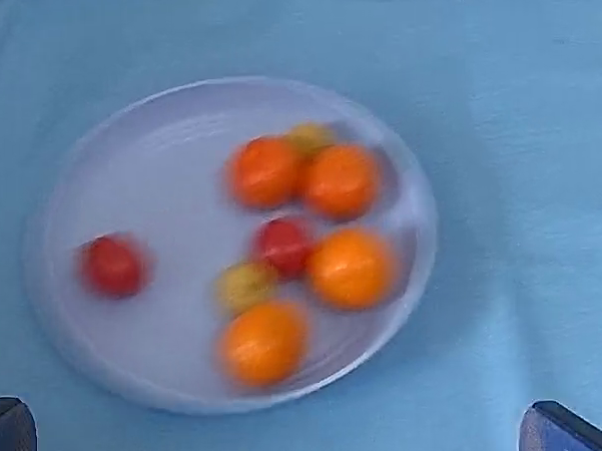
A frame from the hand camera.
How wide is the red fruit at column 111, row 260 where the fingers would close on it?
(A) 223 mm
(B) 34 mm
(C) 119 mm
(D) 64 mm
B
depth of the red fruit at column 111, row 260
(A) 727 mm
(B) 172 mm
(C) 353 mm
C
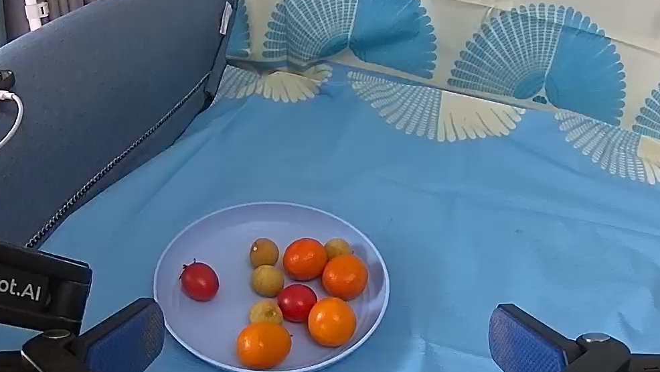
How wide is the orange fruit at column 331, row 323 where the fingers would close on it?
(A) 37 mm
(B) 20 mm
A
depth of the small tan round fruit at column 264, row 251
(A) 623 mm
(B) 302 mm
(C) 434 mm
C
